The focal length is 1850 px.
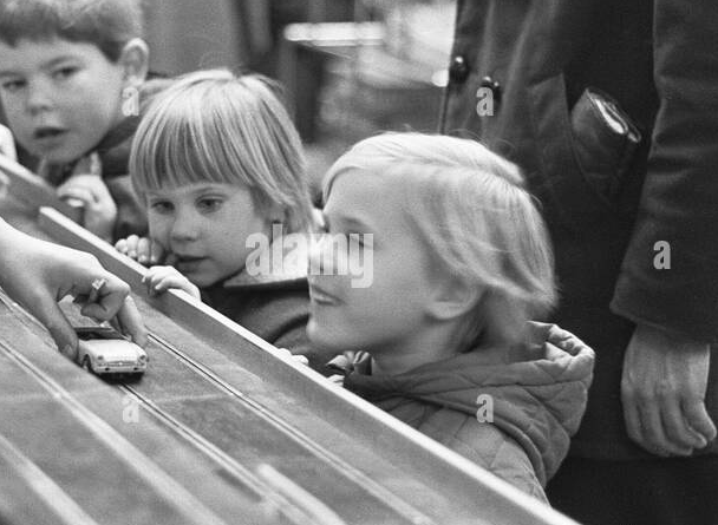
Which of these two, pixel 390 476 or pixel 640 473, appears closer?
pixel 390 476

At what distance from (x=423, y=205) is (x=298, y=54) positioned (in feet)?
18.1

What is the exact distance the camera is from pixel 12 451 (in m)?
1.52

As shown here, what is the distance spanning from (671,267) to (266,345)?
0.61 metres

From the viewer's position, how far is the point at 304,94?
7.63 m

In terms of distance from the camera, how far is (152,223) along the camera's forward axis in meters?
2.73

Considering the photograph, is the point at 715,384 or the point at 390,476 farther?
the point at 715,384

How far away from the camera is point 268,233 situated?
270cm

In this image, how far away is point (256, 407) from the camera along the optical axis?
182cm

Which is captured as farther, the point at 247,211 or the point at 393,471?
the point at 247,211

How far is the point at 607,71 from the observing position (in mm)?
2498

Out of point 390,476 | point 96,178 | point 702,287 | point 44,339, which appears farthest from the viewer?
point 96,178

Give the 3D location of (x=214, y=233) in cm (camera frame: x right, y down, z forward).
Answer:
(-21, -4, 266)

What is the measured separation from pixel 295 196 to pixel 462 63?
0.31 meters

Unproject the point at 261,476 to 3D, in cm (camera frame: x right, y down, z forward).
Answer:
(-8, 18, 158)

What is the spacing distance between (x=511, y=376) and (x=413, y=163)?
28 centimetres

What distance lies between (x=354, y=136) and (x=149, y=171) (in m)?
3.94

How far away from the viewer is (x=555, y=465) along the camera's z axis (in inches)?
83.6

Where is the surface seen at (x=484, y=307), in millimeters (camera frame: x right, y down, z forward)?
(148, 53, 2180)

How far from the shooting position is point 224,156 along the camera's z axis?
263 cm

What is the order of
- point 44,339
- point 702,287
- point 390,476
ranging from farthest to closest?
point 702,287 > point 44,339 > point 390,476

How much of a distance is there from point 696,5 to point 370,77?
425cm

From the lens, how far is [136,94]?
326 cm
